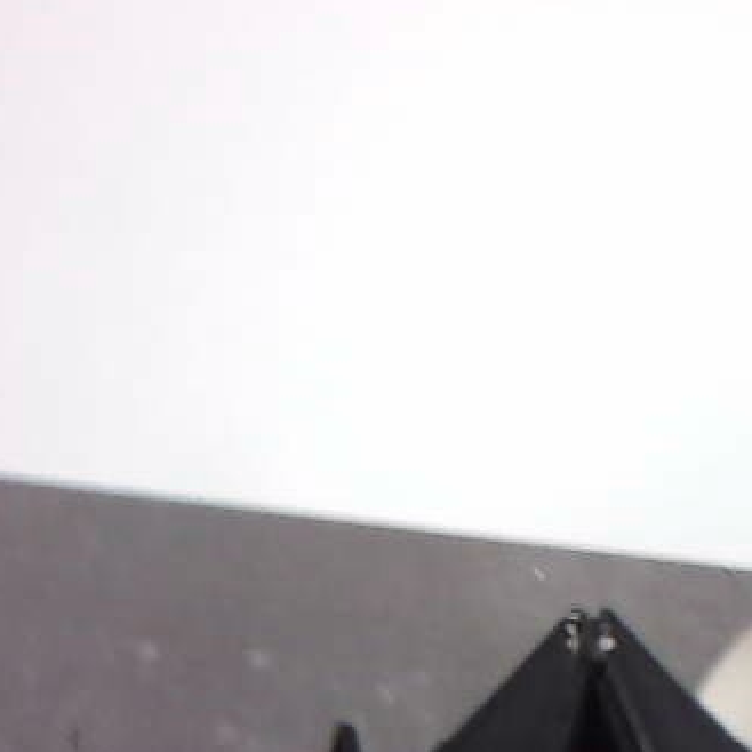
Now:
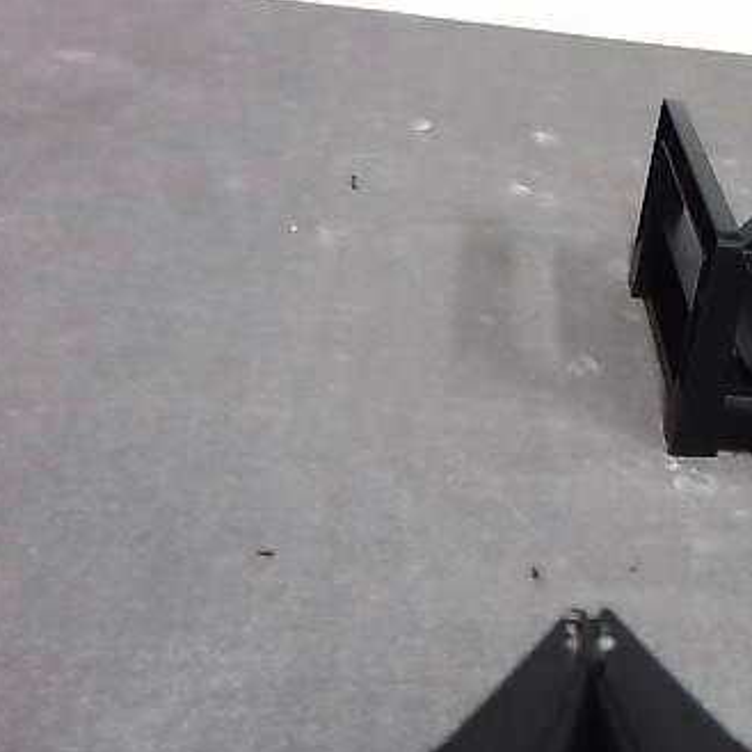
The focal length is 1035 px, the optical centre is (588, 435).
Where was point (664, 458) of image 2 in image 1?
out of view
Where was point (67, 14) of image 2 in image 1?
out of view
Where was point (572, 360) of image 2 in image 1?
out of view
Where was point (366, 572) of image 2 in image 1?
out of view
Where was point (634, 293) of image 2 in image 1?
out of view
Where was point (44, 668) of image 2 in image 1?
out of view
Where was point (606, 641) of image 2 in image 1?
on the gripper
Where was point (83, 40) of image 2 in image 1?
out of view
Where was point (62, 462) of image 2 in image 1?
out of view
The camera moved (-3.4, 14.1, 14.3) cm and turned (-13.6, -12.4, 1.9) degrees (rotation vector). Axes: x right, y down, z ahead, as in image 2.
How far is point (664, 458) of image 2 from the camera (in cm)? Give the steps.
In image 1: out of view, so can't triangulate
Estimated depth ≈ 33.7 cm
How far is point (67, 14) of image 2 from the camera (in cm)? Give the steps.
In image 1: out of view, so can't triangulate
Estimated depth ≈ 58.5 cm
